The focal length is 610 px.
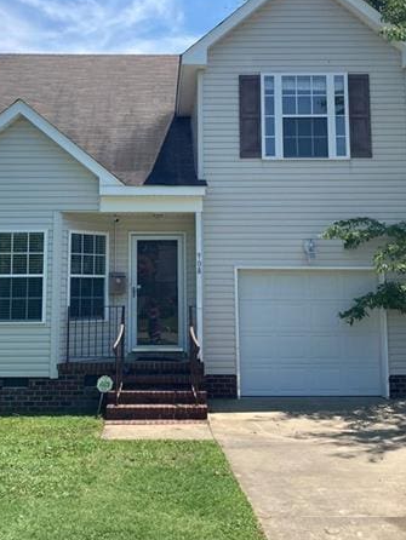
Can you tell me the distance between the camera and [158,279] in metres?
11.3

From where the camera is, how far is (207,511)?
17.8 ft

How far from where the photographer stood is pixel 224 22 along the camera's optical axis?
34.6ft

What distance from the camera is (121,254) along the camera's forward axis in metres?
11.1

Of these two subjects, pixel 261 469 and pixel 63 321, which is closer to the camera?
pixel 261 469

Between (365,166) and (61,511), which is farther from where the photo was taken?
(365,166)

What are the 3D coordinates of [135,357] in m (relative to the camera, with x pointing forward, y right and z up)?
(11.03, -1.21, -1.53)

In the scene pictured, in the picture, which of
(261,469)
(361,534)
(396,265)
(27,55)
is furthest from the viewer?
(27,55)

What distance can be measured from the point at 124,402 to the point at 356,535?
4.97 m

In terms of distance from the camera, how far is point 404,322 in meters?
11.0

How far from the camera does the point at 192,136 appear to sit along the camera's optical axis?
12.2 m

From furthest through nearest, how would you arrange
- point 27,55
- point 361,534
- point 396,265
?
point 27,55
point 396,265
point 361,534

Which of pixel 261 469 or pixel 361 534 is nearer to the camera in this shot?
pixel 361 534

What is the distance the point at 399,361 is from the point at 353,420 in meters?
2.05

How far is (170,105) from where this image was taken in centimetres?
1292

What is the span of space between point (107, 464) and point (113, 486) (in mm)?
805

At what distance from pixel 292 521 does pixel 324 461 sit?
200cm

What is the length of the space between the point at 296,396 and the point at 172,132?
5.52 meters

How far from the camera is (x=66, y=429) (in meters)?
8.54

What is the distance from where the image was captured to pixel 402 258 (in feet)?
33.1

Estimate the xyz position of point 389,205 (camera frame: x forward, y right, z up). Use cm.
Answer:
(1094, 324, 115)

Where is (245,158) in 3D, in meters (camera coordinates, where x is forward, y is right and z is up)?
(10.79, 0.75, 1.99)

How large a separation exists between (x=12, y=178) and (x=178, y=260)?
3325 mm
